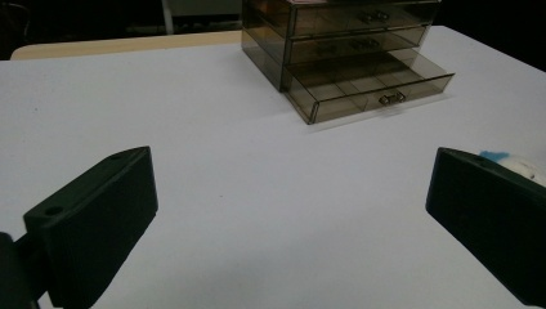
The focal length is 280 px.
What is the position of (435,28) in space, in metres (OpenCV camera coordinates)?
(0.353, -0.273, 0.601)

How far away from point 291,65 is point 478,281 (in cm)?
27.0

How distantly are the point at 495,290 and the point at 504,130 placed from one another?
23.4 cm

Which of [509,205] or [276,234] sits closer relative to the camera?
[509,205]

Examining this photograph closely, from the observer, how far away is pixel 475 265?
8.23 inches

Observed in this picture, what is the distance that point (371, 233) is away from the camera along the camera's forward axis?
220 millimetres

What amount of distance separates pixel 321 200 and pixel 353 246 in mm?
46

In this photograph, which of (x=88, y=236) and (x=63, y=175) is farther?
(x=63, y=175)

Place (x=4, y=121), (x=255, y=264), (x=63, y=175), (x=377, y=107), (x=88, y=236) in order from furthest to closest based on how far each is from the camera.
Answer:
(x=377, y=107) → (x=4, y=121) → (x=63, y=175) → (x=255, y=264) → (x=88, y=236)

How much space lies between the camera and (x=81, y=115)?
0.923ft

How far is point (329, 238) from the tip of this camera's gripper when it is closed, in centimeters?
12.3

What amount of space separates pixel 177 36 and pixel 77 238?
0.508 metres

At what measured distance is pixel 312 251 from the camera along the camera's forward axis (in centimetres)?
20.3

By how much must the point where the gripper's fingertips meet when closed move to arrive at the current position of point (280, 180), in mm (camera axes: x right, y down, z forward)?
(-4, 21, 137)

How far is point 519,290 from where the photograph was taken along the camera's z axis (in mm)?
68

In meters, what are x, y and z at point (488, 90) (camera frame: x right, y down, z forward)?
(0.324, -0.096, 0.417)

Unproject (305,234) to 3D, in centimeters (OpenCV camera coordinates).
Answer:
(2.5, 6.1, 21.3)

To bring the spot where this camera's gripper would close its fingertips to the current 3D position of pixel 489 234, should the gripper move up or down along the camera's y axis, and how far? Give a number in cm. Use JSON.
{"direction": "down", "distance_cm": 1.9}

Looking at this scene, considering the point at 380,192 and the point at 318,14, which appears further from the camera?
the point at 318,14

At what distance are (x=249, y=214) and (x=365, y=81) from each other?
0.886ft

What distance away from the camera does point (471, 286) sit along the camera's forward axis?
197 millimetres

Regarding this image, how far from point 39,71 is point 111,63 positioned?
0.077 m

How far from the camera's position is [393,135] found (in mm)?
314

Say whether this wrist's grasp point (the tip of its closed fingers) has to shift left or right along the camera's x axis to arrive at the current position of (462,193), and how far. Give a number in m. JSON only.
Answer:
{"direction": "right", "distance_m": 0.046}

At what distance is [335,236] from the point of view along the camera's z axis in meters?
0.214

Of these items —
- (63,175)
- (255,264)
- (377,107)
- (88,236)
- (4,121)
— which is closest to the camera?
(88,236)

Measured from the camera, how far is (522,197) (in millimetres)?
66
